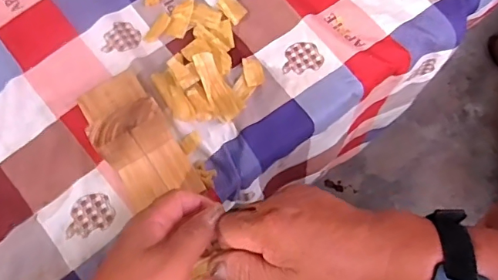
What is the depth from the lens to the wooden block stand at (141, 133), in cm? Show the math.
Edges: (101, 82), (166, 192)
True size parallel to the image plane ≈ 12.7 cm
Size in the image = √((166 − 101)² + (192 − 82)²) = 128 px
Focal length ≈ 470 px
Depth = focal length × true size ÷ size in the image = 470 × 12.7 ÷ 128 = 46.6 cm
